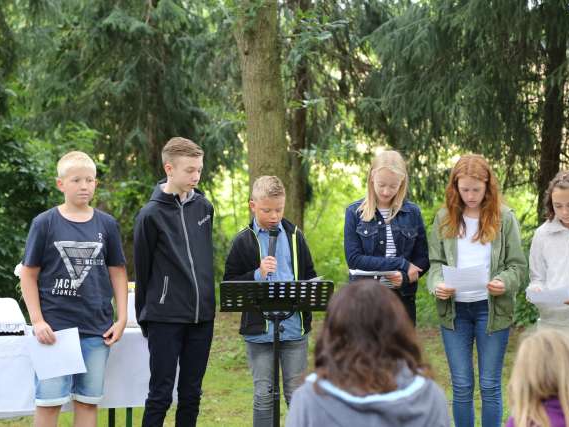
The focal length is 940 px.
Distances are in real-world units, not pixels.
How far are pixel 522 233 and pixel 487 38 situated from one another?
2.50 m

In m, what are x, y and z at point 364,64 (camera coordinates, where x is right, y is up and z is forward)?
(1.25, 2.34, 14.73)

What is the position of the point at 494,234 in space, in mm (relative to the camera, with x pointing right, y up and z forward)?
(1268, -127, 5675)

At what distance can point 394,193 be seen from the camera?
5789 millimetres

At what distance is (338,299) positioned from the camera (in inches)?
118

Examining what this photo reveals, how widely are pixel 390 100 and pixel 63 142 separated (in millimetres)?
6064

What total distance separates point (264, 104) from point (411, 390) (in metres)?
6.70

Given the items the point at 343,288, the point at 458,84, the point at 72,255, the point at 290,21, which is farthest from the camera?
the point at 290,21

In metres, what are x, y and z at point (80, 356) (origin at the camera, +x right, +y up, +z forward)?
(-1.14, -0.80, 5.24)

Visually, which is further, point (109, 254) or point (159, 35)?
point (159, 35)

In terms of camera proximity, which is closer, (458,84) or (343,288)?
(343,288)

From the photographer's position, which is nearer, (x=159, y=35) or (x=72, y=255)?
(x=72, y=255)

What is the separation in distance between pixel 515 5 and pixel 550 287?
180 inches

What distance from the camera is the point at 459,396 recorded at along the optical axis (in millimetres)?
5656

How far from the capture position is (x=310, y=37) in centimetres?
928

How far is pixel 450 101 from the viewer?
10624 mm

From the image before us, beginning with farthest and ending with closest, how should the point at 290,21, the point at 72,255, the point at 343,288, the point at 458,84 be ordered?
the point at 290,21
the point at 458,84
the point at 72,255
the point at 343,288

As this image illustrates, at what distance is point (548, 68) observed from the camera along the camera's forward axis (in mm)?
10405

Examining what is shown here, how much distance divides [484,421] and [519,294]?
6.32m

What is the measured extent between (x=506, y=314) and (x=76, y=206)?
2.62 metres

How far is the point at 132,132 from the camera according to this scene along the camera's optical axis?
15.4 metres

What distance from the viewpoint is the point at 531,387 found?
10.3ft

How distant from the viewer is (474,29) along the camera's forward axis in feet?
33.3
